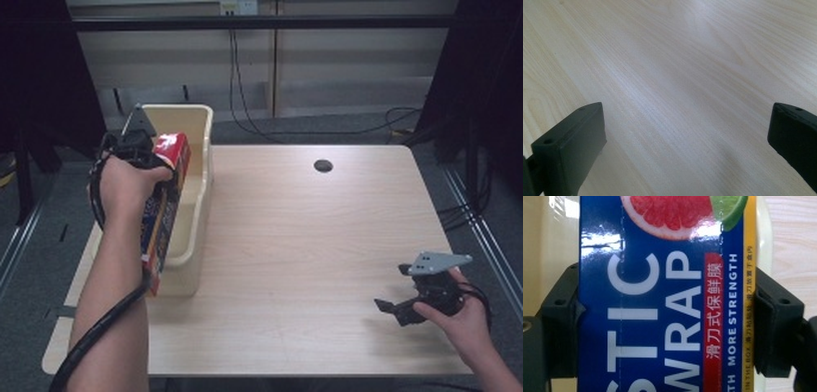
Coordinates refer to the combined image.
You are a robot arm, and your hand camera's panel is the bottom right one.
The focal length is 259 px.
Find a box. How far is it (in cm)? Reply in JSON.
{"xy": [667, 267], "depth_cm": 7.8}
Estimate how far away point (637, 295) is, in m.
0.078
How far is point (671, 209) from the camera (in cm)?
7.9
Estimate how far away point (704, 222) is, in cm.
7.9
